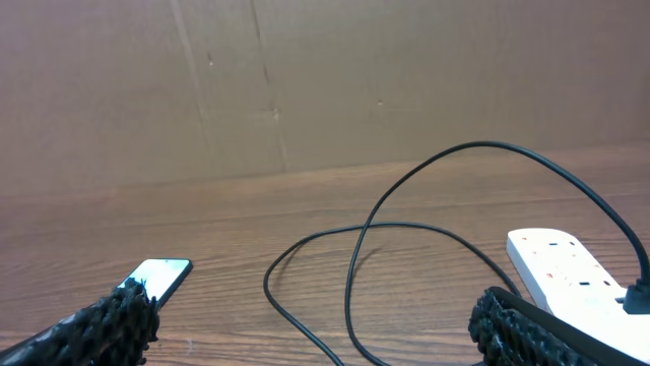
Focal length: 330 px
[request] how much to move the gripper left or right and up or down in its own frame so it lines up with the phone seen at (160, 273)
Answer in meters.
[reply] 0.204 to the left, 0.205 down
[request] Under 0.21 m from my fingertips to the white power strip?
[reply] No.
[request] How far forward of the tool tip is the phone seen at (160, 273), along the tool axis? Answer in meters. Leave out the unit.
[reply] 0.253
